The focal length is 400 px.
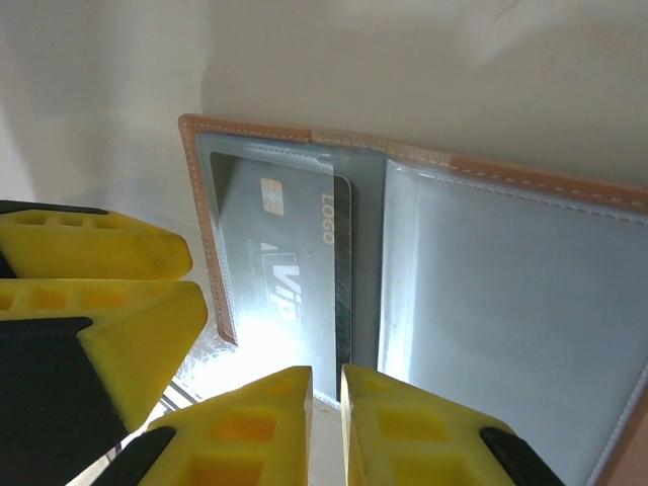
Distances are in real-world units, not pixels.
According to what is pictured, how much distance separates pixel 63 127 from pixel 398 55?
0.675 ft

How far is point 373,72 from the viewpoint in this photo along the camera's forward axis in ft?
0.315

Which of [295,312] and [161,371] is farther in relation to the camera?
[295,312]

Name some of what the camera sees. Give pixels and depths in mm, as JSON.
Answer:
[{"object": "dark credit card", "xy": [295, 263], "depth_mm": 129}]

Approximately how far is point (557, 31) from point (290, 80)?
66 mm

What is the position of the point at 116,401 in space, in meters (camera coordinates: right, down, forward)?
(-0.052, 0.040, 0.100)

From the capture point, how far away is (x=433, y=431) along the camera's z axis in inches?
2.75

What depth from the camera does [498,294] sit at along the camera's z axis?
8.7cm

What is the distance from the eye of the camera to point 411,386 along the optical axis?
79mm

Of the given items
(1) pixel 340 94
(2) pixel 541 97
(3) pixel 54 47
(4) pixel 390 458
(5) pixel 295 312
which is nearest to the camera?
(4) pixel 390 458

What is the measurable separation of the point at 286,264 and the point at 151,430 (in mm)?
75

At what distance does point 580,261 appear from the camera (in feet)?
0.245

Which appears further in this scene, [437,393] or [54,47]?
[54,47]

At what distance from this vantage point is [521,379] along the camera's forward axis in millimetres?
93

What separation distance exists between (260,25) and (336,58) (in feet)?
0.088

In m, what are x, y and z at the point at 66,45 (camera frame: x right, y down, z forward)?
(-0.117, -0.090, 0.180)

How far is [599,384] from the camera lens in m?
0.082

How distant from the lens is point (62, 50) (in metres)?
0.183
